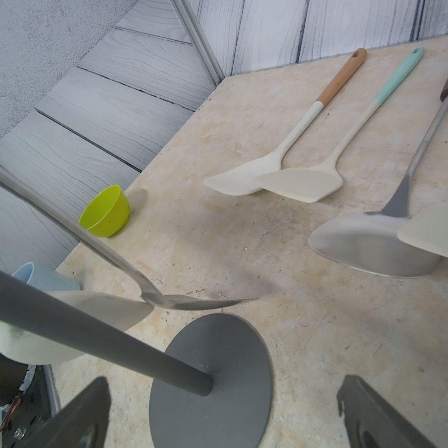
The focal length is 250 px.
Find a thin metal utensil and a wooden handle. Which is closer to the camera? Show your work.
Thin metal utensil: at (358, 240), depth ≈ 22.6 cm
Wooden handle: at (358, 56), depth ≈ 39.8 cm
Depths: 22.6 < 39.8
Closer to the camera: thin metal utensil
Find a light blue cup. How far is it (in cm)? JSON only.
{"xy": [37, 276], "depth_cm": 40.4}
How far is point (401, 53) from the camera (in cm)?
37.4
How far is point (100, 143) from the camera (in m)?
0.615
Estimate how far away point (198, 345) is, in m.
0.274
